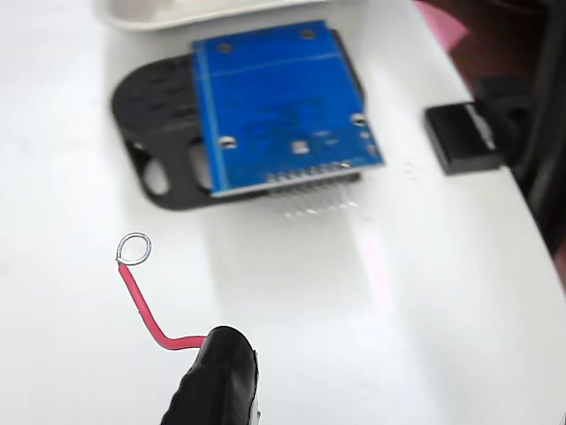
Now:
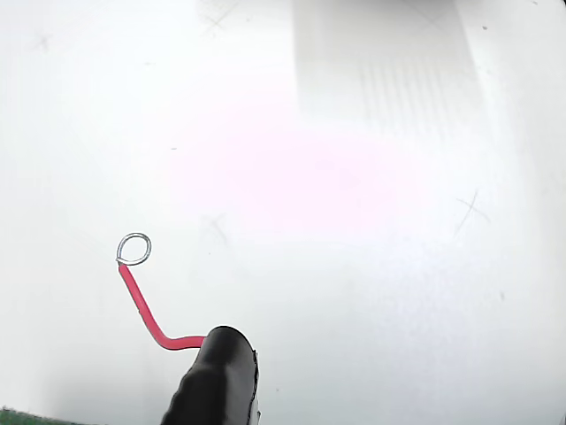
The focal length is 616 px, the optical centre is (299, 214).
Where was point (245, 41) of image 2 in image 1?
[161, 266]
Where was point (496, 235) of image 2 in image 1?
[384, 402]
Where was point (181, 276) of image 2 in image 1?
out of view
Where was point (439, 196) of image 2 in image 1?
[333, 379]
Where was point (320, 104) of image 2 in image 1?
[229, 316]
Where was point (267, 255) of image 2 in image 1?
out of view
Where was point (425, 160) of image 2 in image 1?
[319, 352]
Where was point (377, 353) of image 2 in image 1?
out of view
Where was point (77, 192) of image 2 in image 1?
[53, 406]
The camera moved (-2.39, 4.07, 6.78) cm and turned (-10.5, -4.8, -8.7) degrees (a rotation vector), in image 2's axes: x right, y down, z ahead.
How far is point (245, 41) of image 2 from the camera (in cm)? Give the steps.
Same point in image 1: (161, 266)
Lens distortion: too large to triangulate
Depth ≈ 29.3 cm
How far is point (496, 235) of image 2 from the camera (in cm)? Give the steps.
Same point in image 1: (384, 402)
Lens distortion: too large to triangulate
Depth ≈ 24.8 cm
